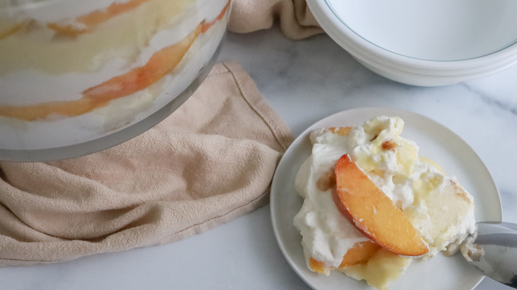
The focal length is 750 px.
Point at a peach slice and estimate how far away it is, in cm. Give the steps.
Position in the image: (374, 211)
Opposite edges: (335, 166), (416, 255)
Size in pixels = sqrt((416 - 335)**2 + (255 - 166)**2) = 120 px
Actual size ~ 6.3 cm
Distance from the camera = focal length * actual size / size in pixels = 750 * 6.3 / 120 = 39.4 cm
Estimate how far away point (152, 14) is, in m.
0.31
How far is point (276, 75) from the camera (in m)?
0.51
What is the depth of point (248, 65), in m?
0.51
